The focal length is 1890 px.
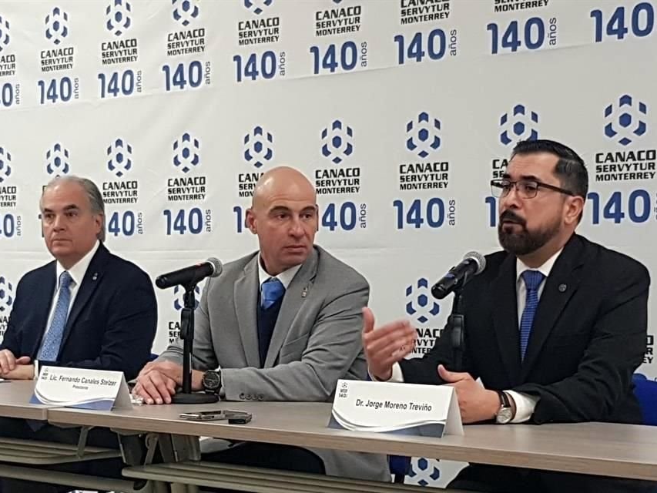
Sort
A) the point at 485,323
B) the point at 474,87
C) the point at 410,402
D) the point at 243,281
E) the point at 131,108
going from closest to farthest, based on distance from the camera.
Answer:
the point at 410,402 < the point at 485,323 < the point at 243,281 < the point at 474,87 < the point at 131,108

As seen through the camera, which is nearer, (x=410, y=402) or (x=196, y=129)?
(x=410, y=402)

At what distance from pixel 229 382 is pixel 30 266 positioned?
4.02 m

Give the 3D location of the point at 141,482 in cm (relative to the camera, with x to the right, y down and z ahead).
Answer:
(-49, 61, 491)

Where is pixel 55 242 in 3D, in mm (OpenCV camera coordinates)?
(-961, -15, 6662)

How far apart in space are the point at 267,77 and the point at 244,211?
561 mm

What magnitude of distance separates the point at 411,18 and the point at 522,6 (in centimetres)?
57

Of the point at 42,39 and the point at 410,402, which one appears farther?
the point at 42,39

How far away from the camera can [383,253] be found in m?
7.21

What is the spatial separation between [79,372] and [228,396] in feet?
1.42

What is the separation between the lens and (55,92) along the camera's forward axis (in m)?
8.79

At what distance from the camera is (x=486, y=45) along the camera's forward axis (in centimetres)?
679

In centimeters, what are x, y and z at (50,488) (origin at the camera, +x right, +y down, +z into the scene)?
(-86, 75, 583)

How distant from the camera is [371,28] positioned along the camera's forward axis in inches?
286

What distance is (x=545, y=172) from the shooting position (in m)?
4.75

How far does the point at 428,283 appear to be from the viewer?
23.1 ft

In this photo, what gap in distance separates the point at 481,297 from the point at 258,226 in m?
1.10

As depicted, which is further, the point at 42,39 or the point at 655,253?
the point at 42,39

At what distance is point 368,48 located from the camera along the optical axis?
7.26 m

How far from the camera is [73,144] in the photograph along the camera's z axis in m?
8.68

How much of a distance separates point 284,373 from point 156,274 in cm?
320

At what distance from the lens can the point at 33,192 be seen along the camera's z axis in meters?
8.87

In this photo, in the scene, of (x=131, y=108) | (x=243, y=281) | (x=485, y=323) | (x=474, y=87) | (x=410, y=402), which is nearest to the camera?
(x=410, y=402)
